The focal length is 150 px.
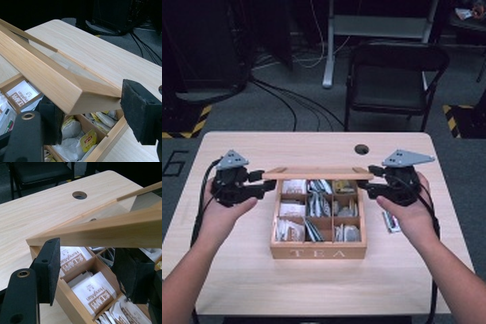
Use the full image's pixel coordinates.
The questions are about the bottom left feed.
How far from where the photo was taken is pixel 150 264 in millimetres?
72

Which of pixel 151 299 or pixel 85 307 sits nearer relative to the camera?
pixel 151 299

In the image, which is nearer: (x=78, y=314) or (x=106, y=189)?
(x=78, y=314)

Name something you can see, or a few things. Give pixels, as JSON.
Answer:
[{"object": "lid", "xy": [121, 231]}]

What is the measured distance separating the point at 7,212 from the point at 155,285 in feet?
1.364

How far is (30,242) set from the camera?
237 mm

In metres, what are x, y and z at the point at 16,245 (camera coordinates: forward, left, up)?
(0.328, 0.147, -0.005)

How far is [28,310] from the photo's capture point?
49 millimetres

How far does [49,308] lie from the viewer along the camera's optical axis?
0.831 feet

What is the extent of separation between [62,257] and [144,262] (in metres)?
0.184

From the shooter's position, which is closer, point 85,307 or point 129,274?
point 129,274

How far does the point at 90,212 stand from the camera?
1.003 ft

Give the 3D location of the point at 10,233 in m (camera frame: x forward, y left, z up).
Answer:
(0.349, 0.172, 0.024)

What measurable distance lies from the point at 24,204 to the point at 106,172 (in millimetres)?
386

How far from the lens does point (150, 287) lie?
7.5 centimetres

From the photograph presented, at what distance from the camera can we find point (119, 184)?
564 mm

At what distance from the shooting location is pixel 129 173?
1.189 metres

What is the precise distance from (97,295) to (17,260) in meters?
0.183
